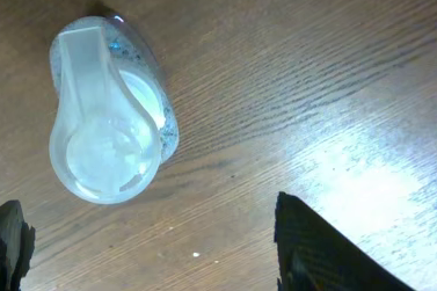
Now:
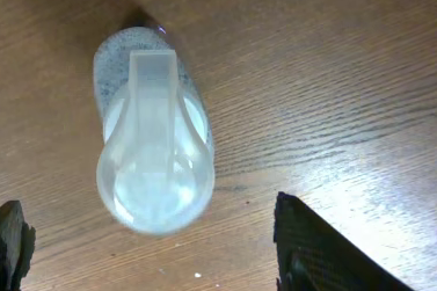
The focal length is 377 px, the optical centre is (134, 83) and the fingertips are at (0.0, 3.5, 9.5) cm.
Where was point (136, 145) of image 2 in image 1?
[80, 121]
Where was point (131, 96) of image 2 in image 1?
[67, 75]
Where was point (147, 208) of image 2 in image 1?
[102, 180]
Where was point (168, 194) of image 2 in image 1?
[119, 163]
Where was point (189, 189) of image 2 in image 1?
[137, 156]
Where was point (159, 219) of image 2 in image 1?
[115, 189]
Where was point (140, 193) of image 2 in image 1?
[92, 166]
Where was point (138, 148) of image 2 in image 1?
[83, 124]
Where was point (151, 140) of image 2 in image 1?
[94, 115]
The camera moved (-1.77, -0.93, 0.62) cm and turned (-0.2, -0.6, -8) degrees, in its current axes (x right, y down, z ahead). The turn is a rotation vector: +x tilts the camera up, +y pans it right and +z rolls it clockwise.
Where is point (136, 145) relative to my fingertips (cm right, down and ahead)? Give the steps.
Match in image 1: (80, 121)
Lens distortion: small
With the camera's turn undone = (80, 121) rotated by (0.2, 0.6, 8) degrees = (79, 112)
Disparity in x = 79 - 136 = -57 px
Pixels from centre = 79 - 134 = -55 px
Depth = (focal length × move right - pixels from centre × move ahead) / disparity = (377 × (-1.77) - (-55) × 0.62) / (-57) = (-667.29 - (-34.1)) / (-57) = -633.19 / (-57) = 11.1 cm
Right of the camera = (x - centre x) × depth / focal length = (136 - 134) × 11.1 / 377 = 0.1 cm
Down from the camera = (y - centre y) × depth / focal length = (145 - 83) × 11.1 / 377 = 1.8 cm
From the fingertips = (right, down, depth) - fingertips = (0.1, 1.8, 11.1) - (0.0, 3.5, 9.5) = (0.1, -1.7, 1.6) cm
Would closing now pinch that exact spot? no
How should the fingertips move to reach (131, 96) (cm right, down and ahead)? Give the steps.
Match in image 1: (67, 75)
Lens distortion: small
With the camera's turn undone = (67, 75) rotated by (0.2, 0.6, 8) degrees = (73, 65)
Disparity in x = 73 - 131 = -58 px
Pixels from centre = 73 - 134 = -61 px
Depth = (focal length × move right - pixels from centre × move ahead) / disparity = (377 × (-1.77) - (-61) × 0.62) / (-58) = (-667.29 - (-37.82)) / (-58) = -629.47 / (-58) = 10.9 cm
Right of the camera = (x - centre x) × depth / focal length = (131 - 134) × 10.9 / 377 = -0.1 cm
Down from the camera = (y - centre y) × depth / focal length = (96 - 83) × 10.9 / 377 = 0.4 cm
From the fingertips = (right, down, depth) - fingertips = (-0.1, 0.4, 10.9) - (0.0, 3.5, 9.5) = (-0.1, -3.1, 1.4) cm
Would closing now pinch that exact spot? no
